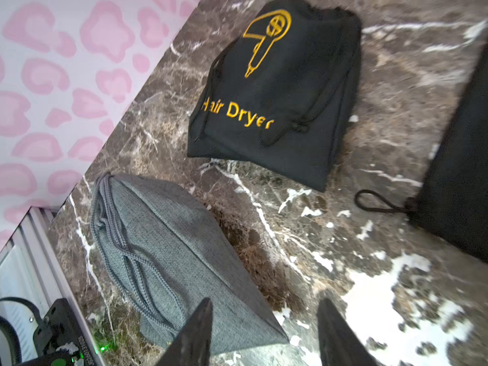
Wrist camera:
If the black pouch near (271, 115) stays put and the drawstring near (409, 208) is nudged sideways toward it, is the drawstring near (409, 208) nudged left or right?
left

Packing a shelf left to right in the order shown in the photo, does the drawstring near (409, 208) go in after or before the black pouch near (271, 115)?
after

With y measured upward from the image's bottom edge, which of the drawstring near (409, 208) or the black pouch near (271, 115) comes first when sorting by y descending?
the black pouch

